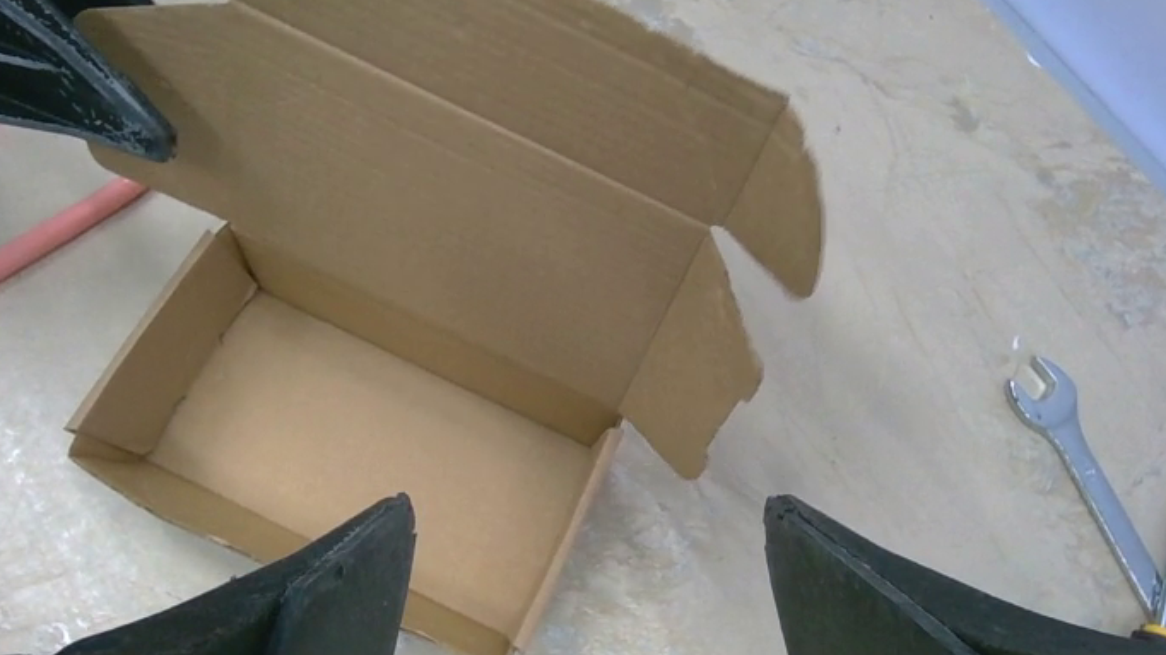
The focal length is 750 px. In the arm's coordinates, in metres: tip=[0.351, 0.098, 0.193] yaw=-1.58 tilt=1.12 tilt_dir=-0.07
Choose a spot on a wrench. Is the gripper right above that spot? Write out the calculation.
Wrench: pixel (1047, 413)
Where the gripper would land: (545, 595)
Gap right in the image ≈ 0.247 m
Gap up in the image ≈ 0.089 m
Image right, in the arm's axes = (cos(yaw), sin(yaw)) = (cos(-1.58), sin(-1.58)) = (-0.009, -1.000)
Image up, in the arm's axes = (-sin(yaw), cos(yaw)) = (1.000, -0.009)
Move = gap right × image right + gap up × image up = 0.247 × (-0.009, -1.000) + 0.089 × (1.000, -0.009) = (0.087, -0.248) m
New position = tip + move = (0.351, 0.098) + (0.087, -0.248) = (0.438, -0.150) m
Distance to move = √(0.087² + (-0.248)²) = 0.263 m
Lined up (within 0.02 m)? 0.263 ≥ 0.02, so no
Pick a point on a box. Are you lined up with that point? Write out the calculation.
Box: pixel (472, 158)
Where the gripper would land: (545, 595)
Gap right in the image ≈ -0.029 m
Gap up in the image ≈ 0.108 m
Image right, in the arm's axes = (cos(yaw), sin(yaw)) = (cos(-1.58), sin(-1.58)) = (-0.009, -1.000)
Image up, in the arm's axes = (-sin(yaw), cos(yaw)) = (1.000, -0.009)
Move = gap right × image right + gap up × image up = -0.029 × (-0.009, -1.000) + 0.108 × (1.000, -0.009) = (0.108, 0.028) m
New position = tip + move = (0.351, 0.098) + (0.108, 0.028) = (0.459, 0.126) m
Distance to move = √(0.108² + 0.028²) = 0.112 m
Lined up (within 0.02 m)? 0.112 ≥ 0.02, so no
